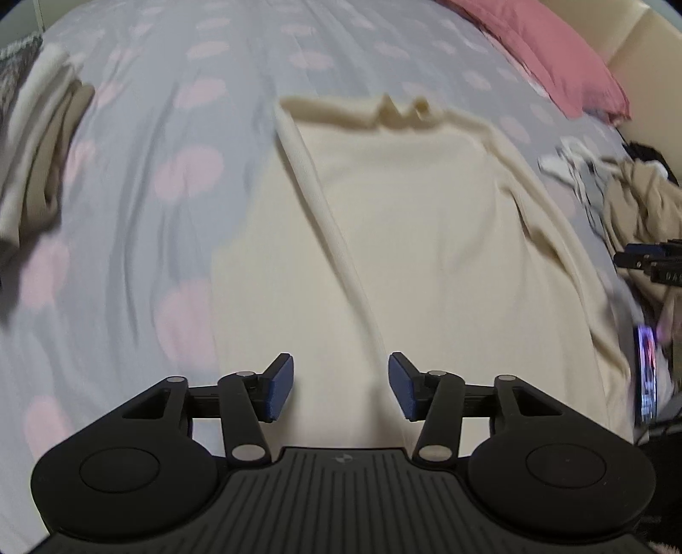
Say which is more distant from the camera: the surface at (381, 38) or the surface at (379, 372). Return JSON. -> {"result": "surface at (381, 38)"}
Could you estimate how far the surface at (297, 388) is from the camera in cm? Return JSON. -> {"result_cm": 21.1}
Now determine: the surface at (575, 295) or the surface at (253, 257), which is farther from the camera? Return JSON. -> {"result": "surface at (575, 295)"}
